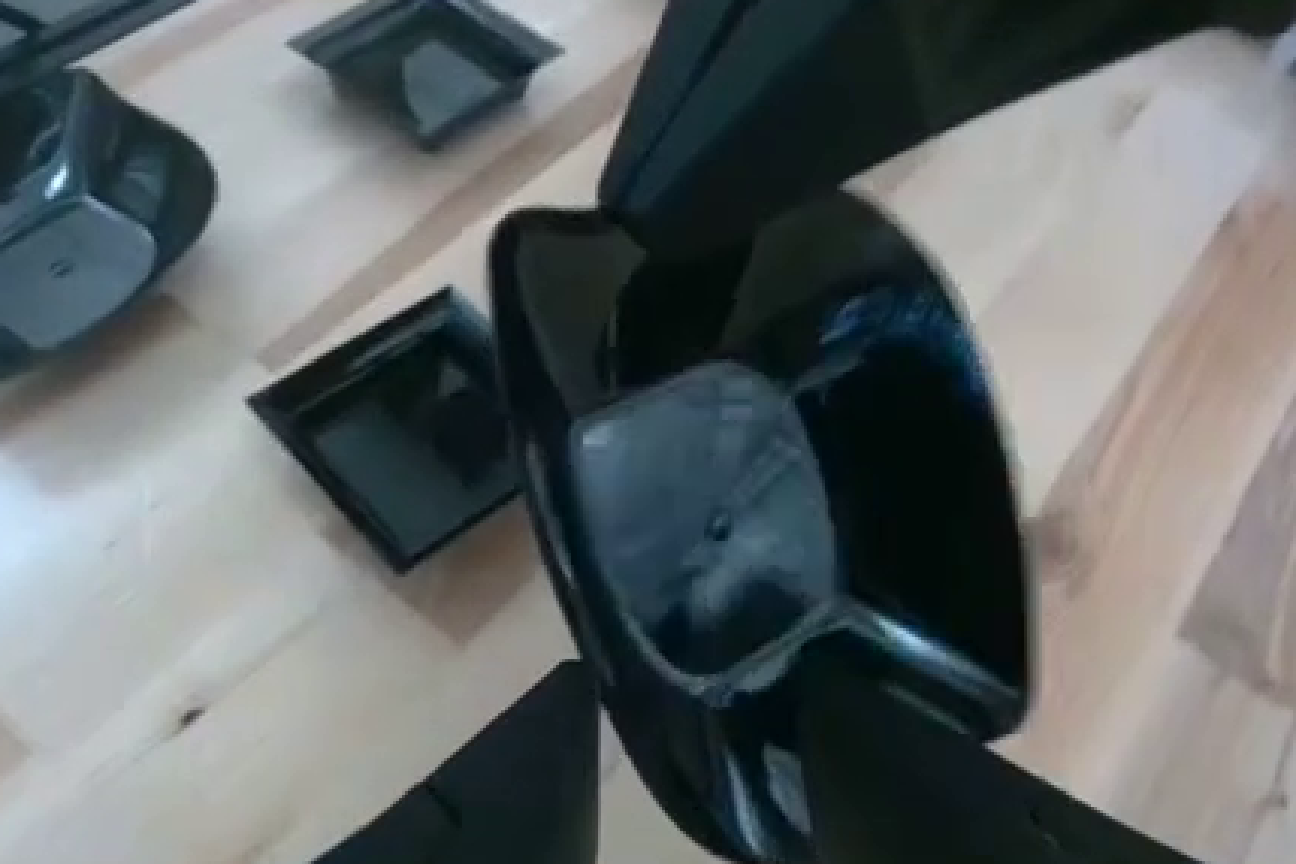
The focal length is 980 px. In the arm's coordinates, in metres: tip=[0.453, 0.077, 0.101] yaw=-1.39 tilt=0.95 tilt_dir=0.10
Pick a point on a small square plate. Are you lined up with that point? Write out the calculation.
Small square plate: pixel (430, 55)
Where the gripper would land, going straight down: (699, 709)
Error right in the image: about -0.060 m
Error up in the image: about 0.262 m
Image right, in the arm's axes = (cos(yaw), sin(yaw)) = (cos(-1.39), sin(-1.39)) = (0.180, -0.984)
Image up, in the arm's axes = (-sin(yaw), cos(yaw)) = (0.984, 0.180)
Move = error right * image right + error up * image up = -0.060 * (0.180, -0.984) + 0.262 * (0.984, 0.180) = (0.247, 0.106) m
Target = tip + move = (0.453, 0.077) + (0.247, 0.106) = (0.700, 0.183) m
Distance to move = sqrt(0.247^2 + 0.106^2) = 0.269 m
Lined up (within 0.02 m)? 0.269 >= 0.02, so no
